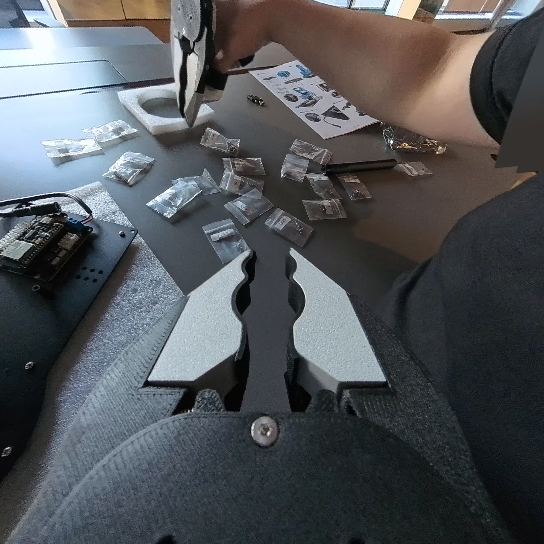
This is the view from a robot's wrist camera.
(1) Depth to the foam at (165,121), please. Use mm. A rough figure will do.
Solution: Around 366 mm.
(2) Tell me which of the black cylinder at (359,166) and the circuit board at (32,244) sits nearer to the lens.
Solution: The circuit board.
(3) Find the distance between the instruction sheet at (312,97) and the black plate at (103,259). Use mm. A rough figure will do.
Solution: Around 551 mm.
